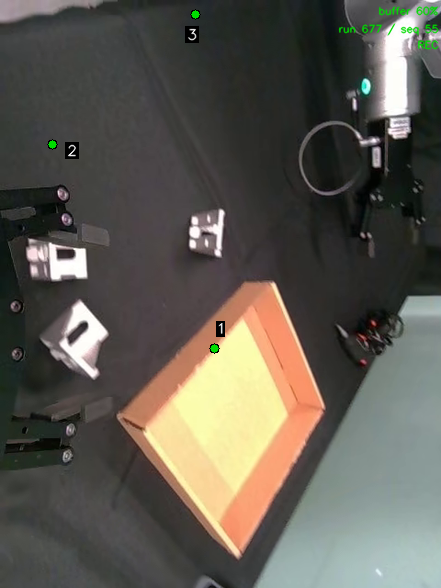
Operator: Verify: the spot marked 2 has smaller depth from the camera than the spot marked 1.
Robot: yes
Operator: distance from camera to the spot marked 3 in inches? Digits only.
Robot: 13.7
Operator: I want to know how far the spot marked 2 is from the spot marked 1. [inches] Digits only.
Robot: 8.1
